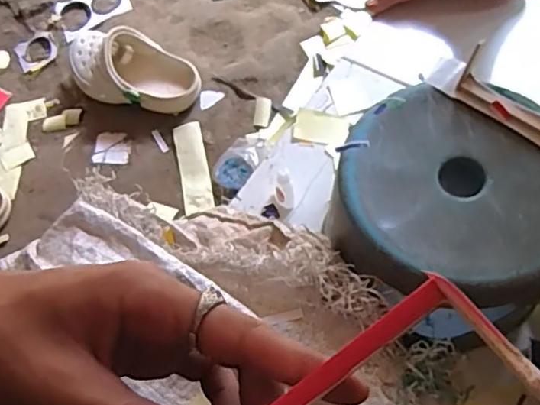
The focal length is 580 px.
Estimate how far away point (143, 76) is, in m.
0.895
